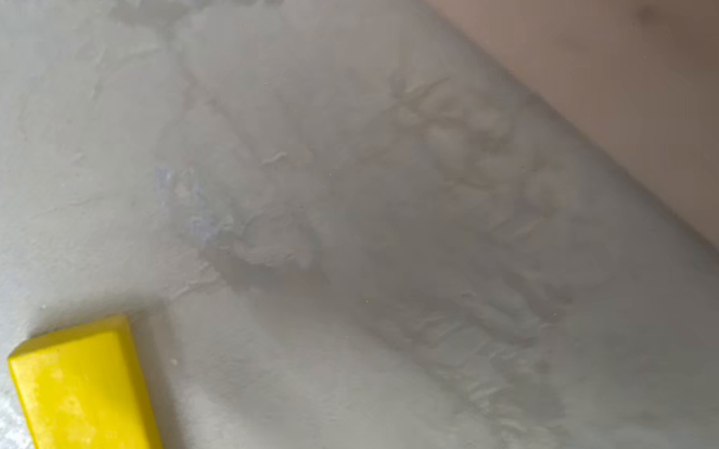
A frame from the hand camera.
> How far do you reckon the point at [22, 435] is from the point at [400, 403]? I need it in mm. A rough figure will do.
Around 108 millimeters.
> How far do you reckon the point at [393, 207] is from the point at [475, 297]? I need it in mm. A rough figure will do.
Around 33 millimeters.
> How far do you reckon the point at [200, 367] is from the point at [509, 397]? I need it in mm. A rough figure will do.
Around 87 millimeters.
